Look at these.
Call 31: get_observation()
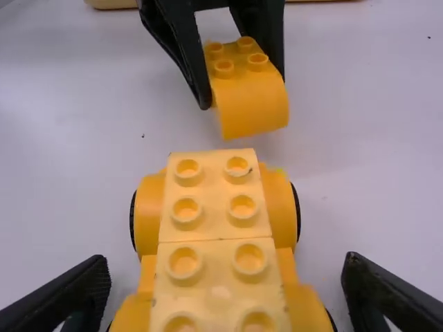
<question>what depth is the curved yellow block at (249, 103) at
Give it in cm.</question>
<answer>Approx. 11.9 cm</answer>
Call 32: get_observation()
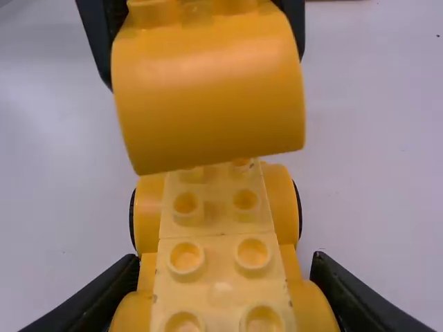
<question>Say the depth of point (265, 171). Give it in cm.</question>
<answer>Approx. 9.7 cm</answer>
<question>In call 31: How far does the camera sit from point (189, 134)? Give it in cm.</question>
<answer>Approx. 16.7 cm</answer>
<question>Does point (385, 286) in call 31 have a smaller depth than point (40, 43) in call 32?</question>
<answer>Yes</answer>
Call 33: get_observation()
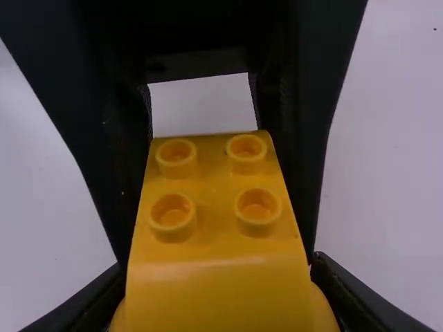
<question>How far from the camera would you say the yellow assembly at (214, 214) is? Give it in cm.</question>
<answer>Approx. 5.9 cm</answer>
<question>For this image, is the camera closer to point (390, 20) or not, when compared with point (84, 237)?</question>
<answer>No</answer>
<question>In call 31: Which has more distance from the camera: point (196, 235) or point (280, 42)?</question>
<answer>Point (280, 42)</answer>
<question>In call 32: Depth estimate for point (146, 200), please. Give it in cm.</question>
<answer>Approx. 9.1 cm</answer>
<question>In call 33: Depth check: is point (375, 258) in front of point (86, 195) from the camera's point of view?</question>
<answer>Yes</answer>
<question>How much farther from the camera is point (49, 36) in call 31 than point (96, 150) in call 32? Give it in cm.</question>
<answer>12.6 cm</answer>
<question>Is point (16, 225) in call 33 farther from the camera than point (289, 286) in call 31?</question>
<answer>Yes</answer>
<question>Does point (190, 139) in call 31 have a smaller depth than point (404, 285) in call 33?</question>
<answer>No</answer>
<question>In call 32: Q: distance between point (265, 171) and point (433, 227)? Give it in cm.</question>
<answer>Approx. 8.4 cm</answer>
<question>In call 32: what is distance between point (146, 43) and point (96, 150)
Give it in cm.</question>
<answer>Approx. 12.2 cm</answer>
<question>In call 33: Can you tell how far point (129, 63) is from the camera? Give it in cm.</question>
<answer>Approx. 8.6 cm</answer>
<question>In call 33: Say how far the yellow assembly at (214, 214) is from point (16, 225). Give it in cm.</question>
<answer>Approx. 11.6 cm</answer>
